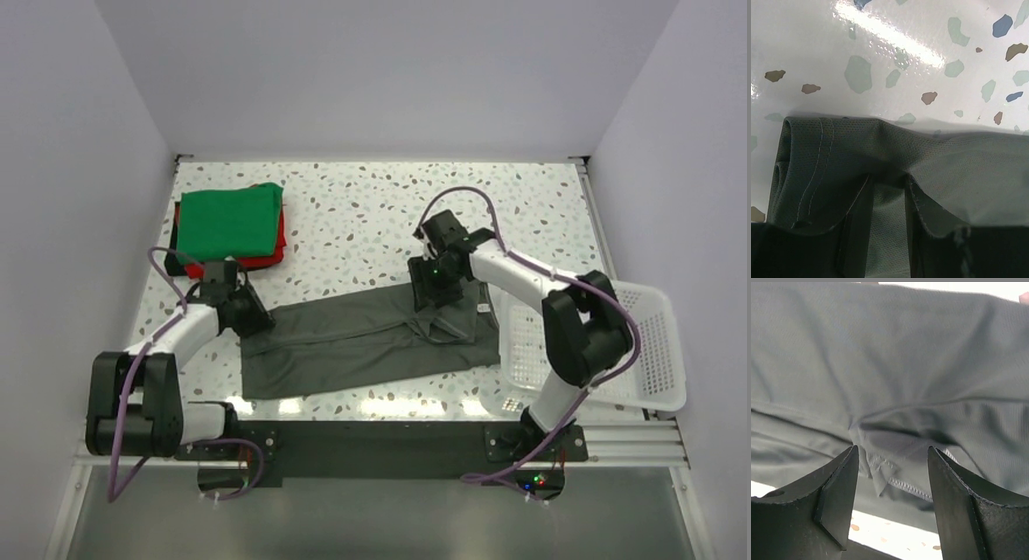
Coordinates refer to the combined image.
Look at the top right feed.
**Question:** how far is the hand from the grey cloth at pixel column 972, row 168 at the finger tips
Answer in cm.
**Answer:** 7.6 cm

